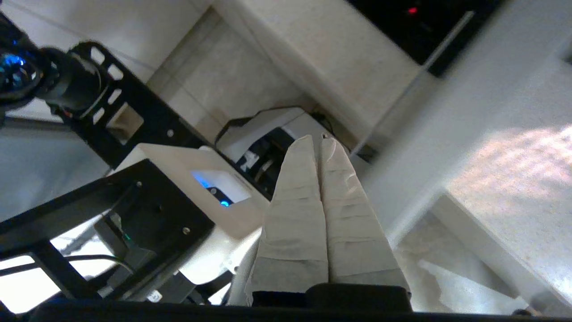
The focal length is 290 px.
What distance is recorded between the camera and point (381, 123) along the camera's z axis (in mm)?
409

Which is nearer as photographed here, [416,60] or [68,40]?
[416,60]

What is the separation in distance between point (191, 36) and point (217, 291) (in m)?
1.114

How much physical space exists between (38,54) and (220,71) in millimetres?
883

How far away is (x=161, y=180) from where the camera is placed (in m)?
0.261

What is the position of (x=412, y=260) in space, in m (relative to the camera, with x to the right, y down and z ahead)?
(0.514, 0.401, 1.174)

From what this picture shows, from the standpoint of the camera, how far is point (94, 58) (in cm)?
52.3

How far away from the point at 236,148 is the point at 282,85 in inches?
13.79

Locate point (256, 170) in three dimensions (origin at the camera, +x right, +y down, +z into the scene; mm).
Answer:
(-110, 29, 1050)

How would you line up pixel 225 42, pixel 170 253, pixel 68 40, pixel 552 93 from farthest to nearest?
pixel 225 42
pixel 68 40
pixel 552 93
pixel 170 253

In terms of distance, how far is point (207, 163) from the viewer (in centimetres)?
40.9

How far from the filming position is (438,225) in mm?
1148

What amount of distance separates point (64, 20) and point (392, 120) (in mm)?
992

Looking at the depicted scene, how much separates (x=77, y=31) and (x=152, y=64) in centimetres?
34.5

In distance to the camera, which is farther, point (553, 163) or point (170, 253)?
point (553, 163)

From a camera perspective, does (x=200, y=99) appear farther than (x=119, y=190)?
Yes

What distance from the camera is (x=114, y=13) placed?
3.094ft

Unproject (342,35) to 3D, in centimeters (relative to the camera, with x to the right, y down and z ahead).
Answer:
(7.9, -17.9, 40.4)

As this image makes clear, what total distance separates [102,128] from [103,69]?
10.6 cm

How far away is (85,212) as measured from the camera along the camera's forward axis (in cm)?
22.7

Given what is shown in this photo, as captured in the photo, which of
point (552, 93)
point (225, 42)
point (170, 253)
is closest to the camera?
point (170, 253)

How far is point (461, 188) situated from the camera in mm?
405

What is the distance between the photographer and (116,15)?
3.119ft
